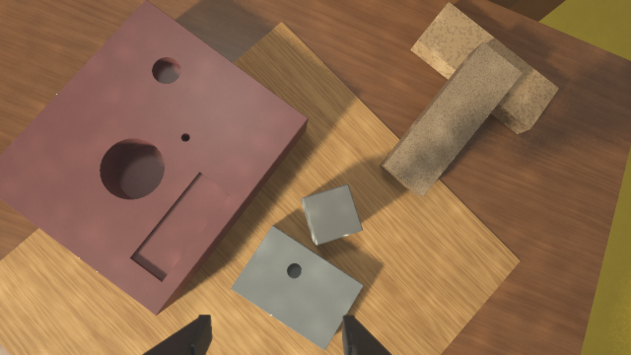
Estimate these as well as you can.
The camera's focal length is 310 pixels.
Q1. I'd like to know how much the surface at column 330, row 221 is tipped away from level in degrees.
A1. approximately 0 degrees

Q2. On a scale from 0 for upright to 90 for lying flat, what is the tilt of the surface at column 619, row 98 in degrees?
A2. approximately 90 degrees

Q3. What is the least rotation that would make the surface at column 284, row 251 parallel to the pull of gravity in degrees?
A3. approximately 90 degrees

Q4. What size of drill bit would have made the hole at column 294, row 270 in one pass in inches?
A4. approximately 0.5 inches

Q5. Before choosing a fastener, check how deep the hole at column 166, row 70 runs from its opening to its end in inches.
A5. approximately 0.4 inches

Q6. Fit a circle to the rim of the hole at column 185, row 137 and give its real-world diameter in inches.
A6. approximately 0.3 inches

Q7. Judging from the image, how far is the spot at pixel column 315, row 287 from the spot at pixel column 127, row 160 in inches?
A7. approximately 7.5 inches

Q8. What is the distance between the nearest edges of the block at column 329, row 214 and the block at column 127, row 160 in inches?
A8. approximately 1.4 inches

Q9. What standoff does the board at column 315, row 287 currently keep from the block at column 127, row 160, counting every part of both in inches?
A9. approximately 1.1 inches

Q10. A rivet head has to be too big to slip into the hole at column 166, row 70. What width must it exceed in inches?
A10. approximately 0.9 inches

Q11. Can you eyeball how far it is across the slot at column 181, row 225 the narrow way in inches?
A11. approximately 1.2 inches

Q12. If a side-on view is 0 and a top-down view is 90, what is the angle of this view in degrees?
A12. approximately 82 degrees

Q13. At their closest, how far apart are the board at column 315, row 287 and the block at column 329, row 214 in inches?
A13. approximately 0.3 inches

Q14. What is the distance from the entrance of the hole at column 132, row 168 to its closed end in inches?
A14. approximately 1.0 inches

